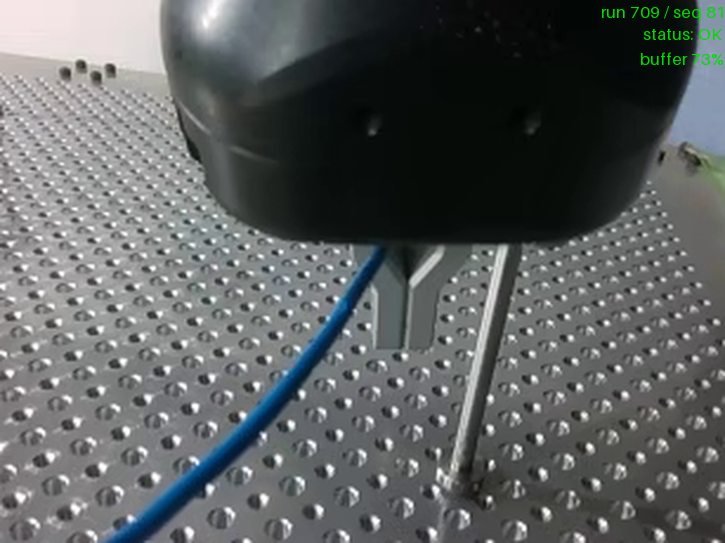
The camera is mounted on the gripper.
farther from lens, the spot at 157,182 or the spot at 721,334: the spot at 157,182
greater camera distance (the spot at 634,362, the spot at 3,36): the spot at 3,36
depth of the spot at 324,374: 0.317 m
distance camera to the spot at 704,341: 0.372 m
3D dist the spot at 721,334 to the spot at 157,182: 0.351 m
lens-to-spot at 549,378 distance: 0.330 m
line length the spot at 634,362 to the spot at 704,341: 0.048 m
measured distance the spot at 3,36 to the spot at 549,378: 0.738 m
